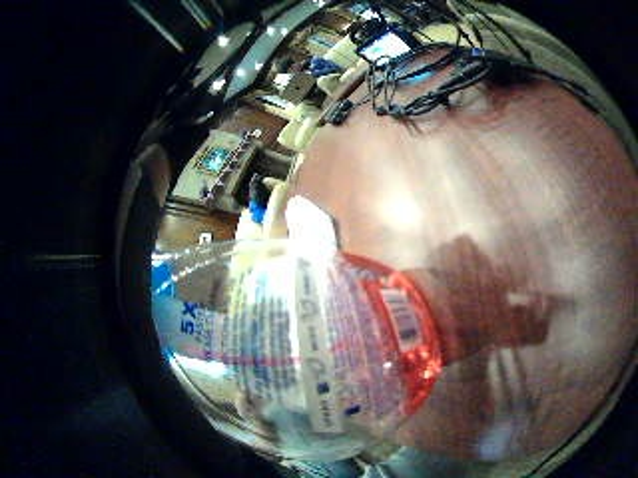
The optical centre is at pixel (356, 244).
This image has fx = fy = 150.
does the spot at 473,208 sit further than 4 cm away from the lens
yep
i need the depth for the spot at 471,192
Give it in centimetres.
8.4
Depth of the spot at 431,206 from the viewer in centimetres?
10.6
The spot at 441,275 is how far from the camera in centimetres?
9.1
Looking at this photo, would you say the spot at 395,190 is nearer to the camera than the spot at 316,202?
yep
